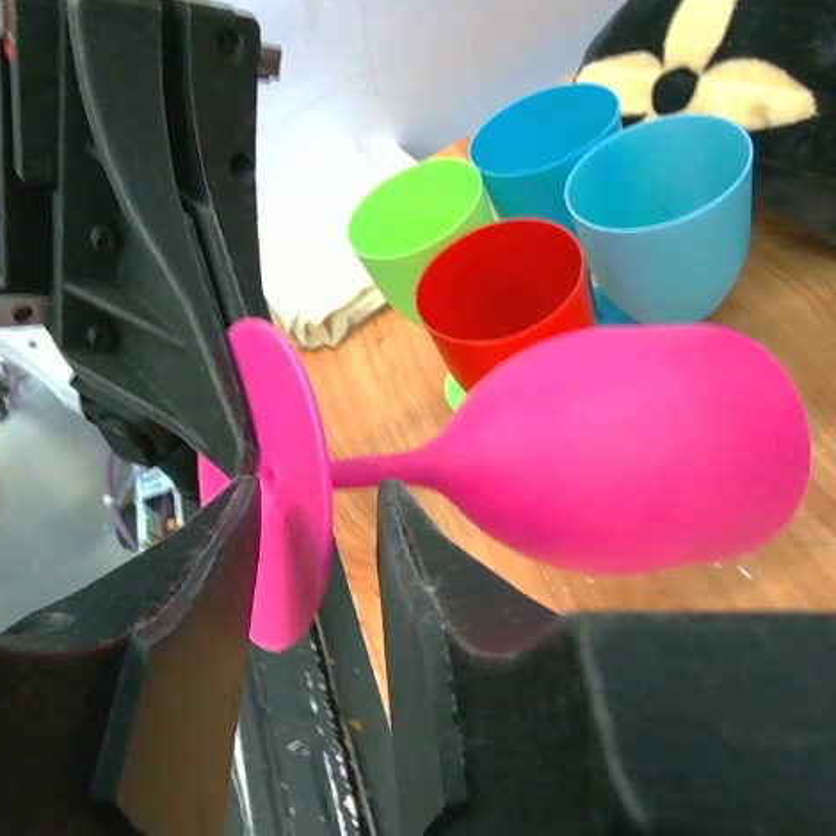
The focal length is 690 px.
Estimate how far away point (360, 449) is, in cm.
52.9
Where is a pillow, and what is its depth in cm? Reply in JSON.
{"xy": [811, 63], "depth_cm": 34.8}
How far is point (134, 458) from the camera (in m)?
0.480
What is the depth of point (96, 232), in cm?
18.7
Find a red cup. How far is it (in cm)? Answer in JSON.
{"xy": [504, 289], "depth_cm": 37.5}
